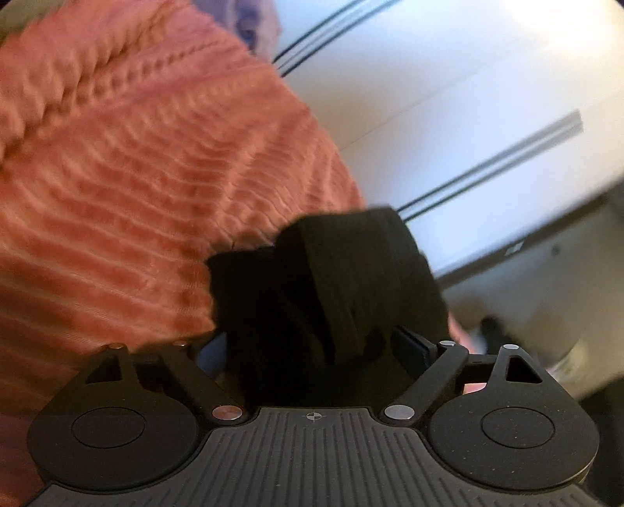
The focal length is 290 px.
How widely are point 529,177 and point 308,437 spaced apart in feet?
4.638

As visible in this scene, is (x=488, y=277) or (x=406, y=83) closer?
(x=406, y=83)

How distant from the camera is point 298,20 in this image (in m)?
0.680

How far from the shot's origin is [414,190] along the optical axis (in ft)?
3.712

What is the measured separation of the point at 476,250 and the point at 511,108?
0.738m

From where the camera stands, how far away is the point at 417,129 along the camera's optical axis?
0.950 metres

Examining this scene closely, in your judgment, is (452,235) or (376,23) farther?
(452,235)

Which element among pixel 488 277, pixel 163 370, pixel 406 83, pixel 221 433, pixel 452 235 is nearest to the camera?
pixel 221 433

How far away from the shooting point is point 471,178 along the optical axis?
1.058 metres

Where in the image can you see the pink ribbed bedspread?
[117,176]

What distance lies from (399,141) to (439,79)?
0.291m

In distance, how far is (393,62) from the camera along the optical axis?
0.777 metres

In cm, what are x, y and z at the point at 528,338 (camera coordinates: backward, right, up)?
(-175.8, 163.4, -56.3)

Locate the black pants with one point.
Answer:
[323, 289]

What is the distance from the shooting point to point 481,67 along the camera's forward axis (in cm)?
73.6

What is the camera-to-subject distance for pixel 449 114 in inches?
34.91

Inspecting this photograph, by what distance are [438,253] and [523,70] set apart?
956 millimetres

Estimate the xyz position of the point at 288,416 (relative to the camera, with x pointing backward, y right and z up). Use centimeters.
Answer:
(-6.2, -0.6, -3.5)

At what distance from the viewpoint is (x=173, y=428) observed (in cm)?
5.2
